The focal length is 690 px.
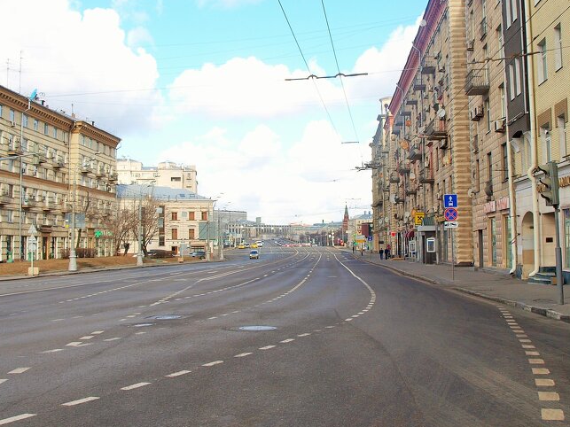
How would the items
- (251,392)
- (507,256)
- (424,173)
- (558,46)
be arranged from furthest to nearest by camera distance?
1. (424,173)
2. (507,256)
3. (558,46)
4. (251,392)

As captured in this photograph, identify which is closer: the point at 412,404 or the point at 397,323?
the point at 412,404

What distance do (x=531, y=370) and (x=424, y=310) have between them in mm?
8587

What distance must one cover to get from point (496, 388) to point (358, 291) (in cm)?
1769

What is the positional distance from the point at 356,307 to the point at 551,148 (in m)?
13.0

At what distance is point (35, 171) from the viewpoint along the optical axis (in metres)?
77.6

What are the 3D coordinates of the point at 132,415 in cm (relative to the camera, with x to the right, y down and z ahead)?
(-137, 182, 638)

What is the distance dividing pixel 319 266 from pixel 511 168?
28.7 meters

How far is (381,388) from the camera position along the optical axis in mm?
7358

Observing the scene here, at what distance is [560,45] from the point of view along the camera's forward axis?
24.6m

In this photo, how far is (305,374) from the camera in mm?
8242

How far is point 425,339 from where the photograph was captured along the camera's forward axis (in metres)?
11.3

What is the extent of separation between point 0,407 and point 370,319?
30.3 feet

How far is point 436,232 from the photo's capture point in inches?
2194

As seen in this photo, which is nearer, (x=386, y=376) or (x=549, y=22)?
(x=386, y=376)

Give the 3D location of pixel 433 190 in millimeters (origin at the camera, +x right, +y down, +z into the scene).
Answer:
(12407, -1883, 56787)

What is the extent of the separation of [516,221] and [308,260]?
4829 cm

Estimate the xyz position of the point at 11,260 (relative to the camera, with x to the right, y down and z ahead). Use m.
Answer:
(-27.75, 4.78, 71.65)

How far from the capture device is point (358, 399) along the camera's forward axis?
6847 millimetres

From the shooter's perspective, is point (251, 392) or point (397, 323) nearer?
point (251, 392)

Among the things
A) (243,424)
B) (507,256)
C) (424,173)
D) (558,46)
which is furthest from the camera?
(424,173)

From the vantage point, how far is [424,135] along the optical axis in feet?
175

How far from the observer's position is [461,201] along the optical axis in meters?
45.1
